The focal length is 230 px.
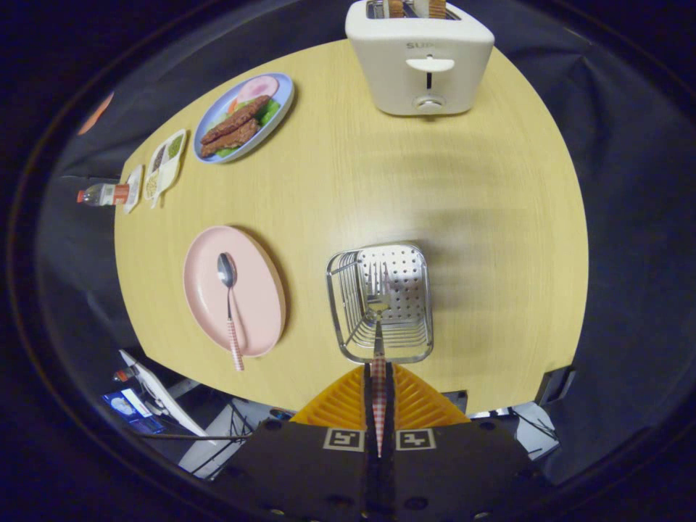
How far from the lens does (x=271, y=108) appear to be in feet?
0.88

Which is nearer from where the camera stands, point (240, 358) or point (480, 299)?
point (480, 299)

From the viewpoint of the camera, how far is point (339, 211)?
0.28 m

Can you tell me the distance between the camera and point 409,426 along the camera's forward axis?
0.225 ft

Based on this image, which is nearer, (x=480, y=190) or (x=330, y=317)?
(x=480, y=190)

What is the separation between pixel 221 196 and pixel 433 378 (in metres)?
0.44

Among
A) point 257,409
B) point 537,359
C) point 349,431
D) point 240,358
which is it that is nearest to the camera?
point 349,431

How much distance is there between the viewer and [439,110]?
0.632ft

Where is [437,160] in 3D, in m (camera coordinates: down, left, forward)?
(-0.138, -0.101, 0.237)

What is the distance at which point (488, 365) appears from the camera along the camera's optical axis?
0.806 feet

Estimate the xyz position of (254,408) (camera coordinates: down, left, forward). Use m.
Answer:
(1.391, 0.856, 1.454)

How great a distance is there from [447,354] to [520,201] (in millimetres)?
243

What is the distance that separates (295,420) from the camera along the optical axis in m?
0.07

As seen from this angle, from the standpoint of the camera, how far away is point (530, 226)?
0.707ft

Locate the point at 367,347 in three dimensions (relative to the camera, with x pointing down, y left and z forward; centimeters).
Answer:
(12.8, -2.3, 28.2)

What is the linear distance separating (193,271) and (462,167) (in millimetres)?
428

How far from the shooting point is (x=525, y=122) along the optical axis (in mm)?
188

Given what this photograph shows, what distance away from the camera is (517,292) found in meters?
0.23

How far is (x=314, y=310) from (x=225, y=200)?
234mm

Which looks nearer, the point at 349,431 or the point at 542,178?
the point at 349,431

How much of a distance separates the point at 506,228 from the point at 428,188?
109 mm

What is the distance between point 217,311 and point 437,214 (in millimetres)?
368

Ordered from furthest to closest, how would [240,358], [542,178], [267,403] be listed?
[267,403] > [240,358] > [542,178]
